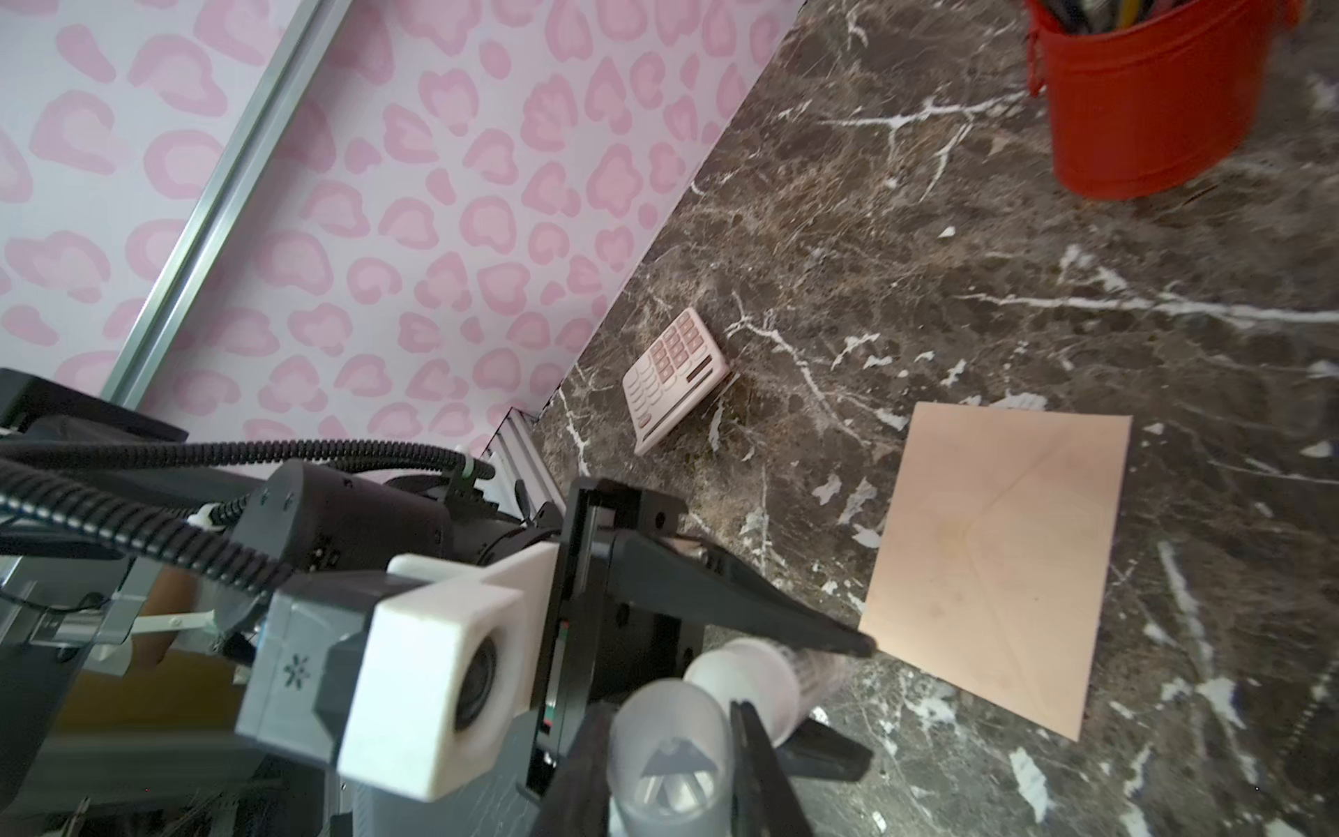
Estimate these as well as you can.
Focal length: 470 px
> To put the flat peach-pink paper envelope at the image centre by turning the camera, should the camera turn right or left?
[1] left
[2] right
[2]
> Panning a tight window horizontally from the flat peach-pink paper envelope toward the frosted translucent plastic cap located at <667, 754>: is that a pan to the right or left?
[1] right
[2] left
[2]
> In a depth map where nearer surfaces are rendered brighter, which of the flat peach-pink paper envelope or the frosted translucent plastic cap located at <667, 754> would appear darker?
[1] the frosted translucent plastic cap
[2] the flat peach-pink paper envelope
[2]
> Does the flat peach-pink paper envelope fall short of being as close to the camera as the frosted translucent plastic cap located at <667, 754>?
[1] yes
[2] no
[1]
